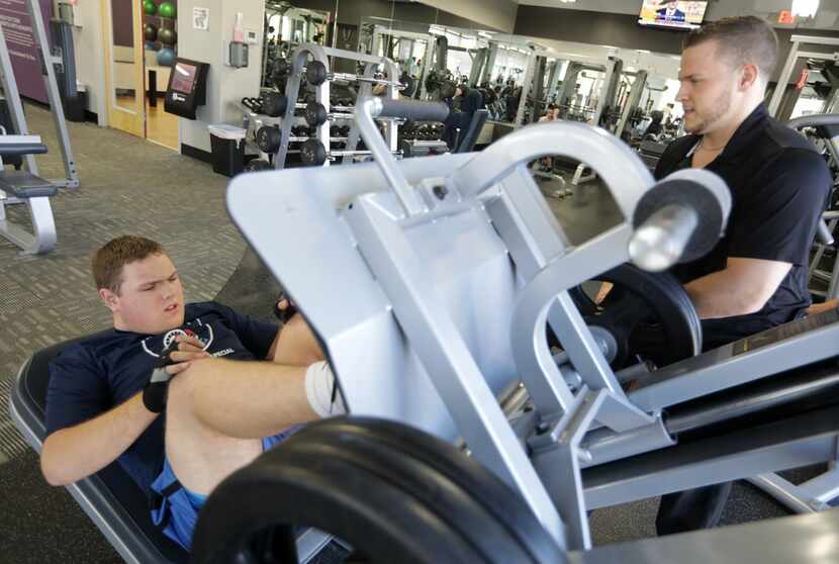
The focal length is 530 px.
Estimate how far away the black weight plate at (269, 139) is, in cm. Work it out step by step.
Endpoints: (268, 125), (268, 153)
Physical size ~ 20.6 cm
Apparent size = 153 - 125 = 28 px
Depth = focal length * physical size / apparent size = 530 * 20.6 / 28 = 389.9 cm
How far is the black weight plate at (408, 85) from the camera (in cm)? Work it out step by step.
Endpoints: (406, 71), (406, 97)
Physical size ~ 20.1 cm
Apparent size = 97 - 71 = 26 px
Depth = focal length * physical size / apparent size = 530 * 20.1 / 26 = 409.7 cm
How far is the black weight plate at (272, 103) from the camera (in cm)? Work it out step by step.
Endpoints: (261, 105), (286, 105)
Physical size ~ 17.9 cm
Apparent size = 286 - 261 = 25 px
Depth = focal length * physical size / apparent size = 530 * 17.9 / 25 = 379.5 cm
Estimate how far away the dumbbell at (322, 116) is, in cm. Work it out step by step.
Endpoints: (303, 114), (352, 116)
Physical size ~ 32.6 cm
Apparent size = sqrt((352 - 303)**2 + (116 - 114)**2) = 49 px
Depth = focal length * physical size / apparent size = 530 * 32.6 / 49 = 352.6 cm
